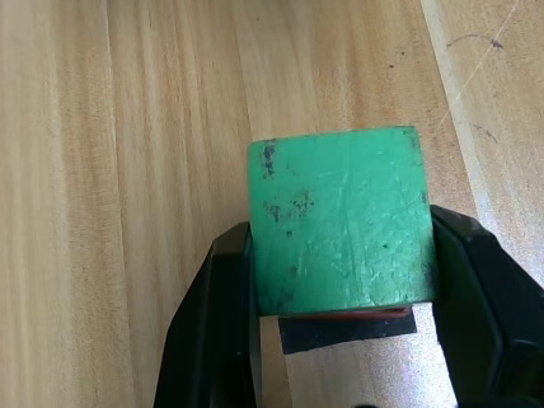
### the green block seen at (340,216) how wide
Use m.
around 0.039 m

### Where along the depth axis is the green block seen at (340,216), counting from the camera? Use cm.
around 11.0 cm

